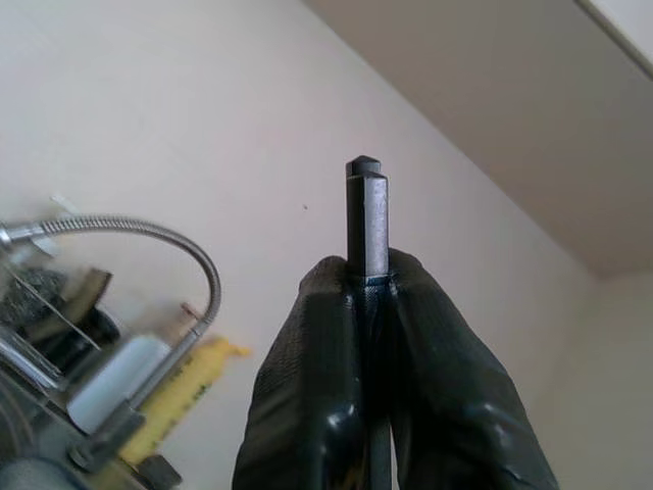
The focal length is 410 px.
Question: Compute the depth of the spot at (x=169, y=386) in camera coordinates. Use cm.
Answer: approximately 51.8 centimeters

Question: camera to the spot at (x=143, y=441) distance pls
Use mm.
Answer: approximately 499 millimeters

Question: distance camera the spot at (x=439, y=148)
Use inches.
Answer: approximately 31.6 inches

